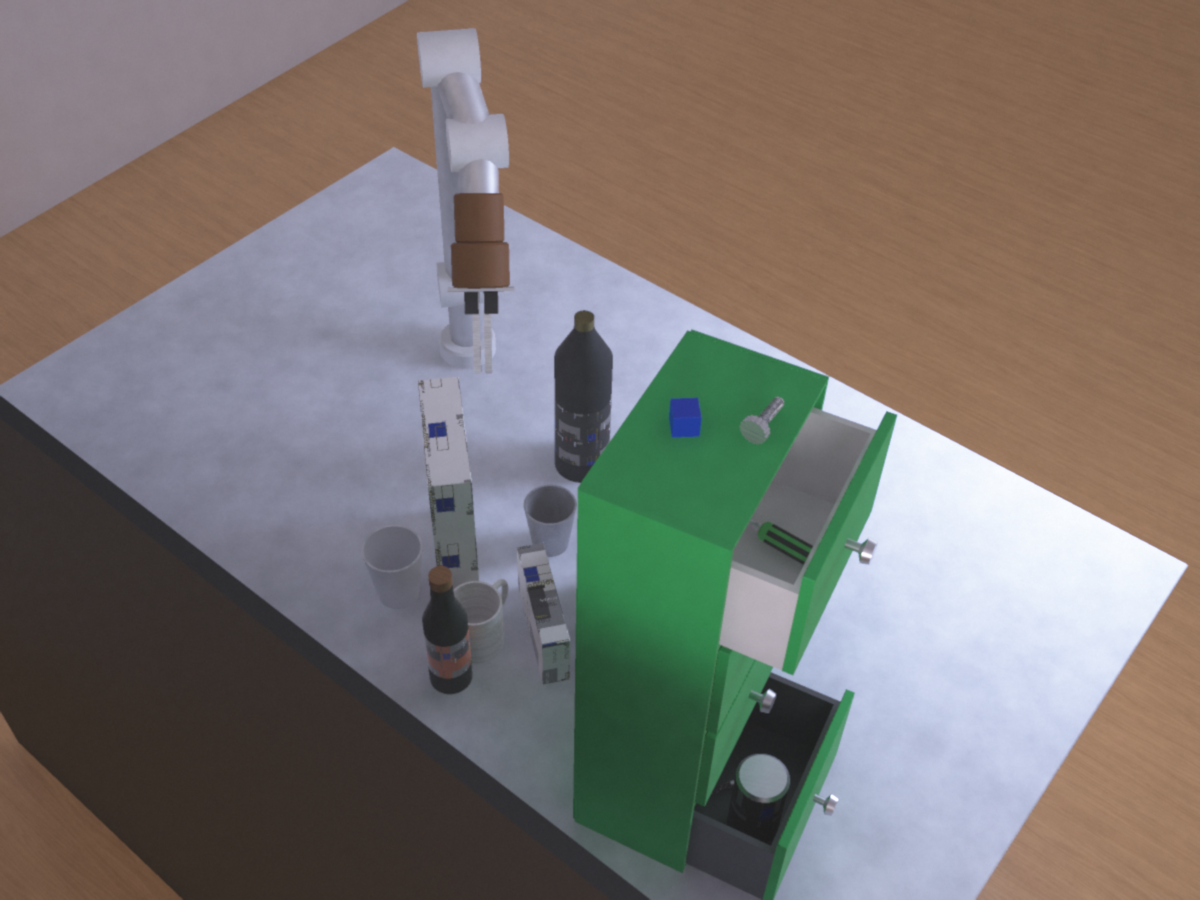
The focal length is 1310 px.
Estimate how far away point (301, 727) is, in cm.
131.0
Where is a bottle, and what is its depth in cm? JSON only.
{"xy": [446, 635], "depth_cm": 170.7}
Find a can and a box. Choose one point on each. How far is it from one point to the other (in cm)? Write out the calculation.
Can: at (758, 797), depth ≈ 156.7 cm
Box: at (449, 478), depth ≈ 170.5 cm
Gap across the image ≈ 54.2 cm
Depth gap = 170.5 − 156.7 = 13.8 cm
Straight-line distance = √(gap across the image² + depth gap²) = √(54.2² + 13.8²) = 55.9 cm
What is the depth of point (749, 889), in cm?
160.7
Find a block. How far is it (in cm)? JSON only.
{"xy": [685, 417], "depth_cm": 124.2}
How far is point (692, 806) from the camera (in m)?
1.51
